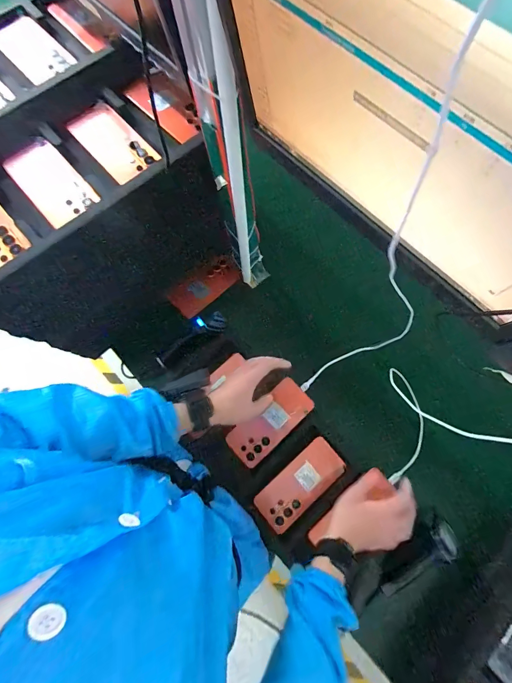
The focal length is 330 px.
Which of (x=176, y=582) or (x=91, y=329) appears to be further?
(x=91, y=329)

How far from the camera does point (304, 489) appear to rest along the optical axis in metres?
0.636

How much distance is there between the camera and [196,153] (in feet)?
1.697

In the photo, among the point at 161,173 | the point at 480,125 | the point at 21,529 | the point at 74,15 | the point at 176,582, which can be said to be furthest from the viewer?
the point at 74,15

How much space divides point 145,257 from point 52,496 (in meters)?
0.410

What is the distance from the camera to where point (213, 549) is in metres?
0.400

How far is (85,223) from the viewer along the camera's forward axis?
50.9 cm

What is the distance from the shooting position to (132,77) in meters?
0.567

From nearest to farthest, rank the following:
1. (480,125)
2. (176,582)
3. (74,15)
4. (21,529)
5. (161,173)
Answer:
(480,125), (21,529), (176,582), (161,173), (74,15)

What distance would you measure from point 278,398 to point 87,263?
40.4 cm

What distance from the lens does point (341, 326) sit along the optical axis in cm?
68.0

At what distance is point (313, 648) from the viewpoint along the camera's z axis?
39.0 centimetres

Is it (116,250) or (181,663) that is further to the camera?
(116,250)

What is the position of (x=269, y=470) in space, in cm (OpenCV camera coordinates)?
(3.2, 24.2, 65.0)

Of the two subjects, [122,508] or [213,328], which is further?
[213,328]

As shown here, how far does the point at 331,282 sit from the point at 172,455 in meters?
0.437

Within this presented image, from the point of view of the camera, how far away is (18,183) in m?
0.568

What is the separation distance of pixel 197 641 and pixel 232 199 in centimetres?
56.1

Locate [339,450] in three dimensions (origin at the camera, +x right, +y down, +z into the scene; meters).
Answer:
(0.168, 0.211, 0.648)

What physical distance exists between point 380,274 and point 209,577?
1.765 feet

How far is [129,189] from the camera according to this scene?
1.686ft

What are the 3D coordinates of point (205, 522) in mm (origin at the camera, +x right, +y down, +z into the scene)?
(-56, 216, 425)

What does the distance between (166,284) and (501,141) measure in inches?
23.62
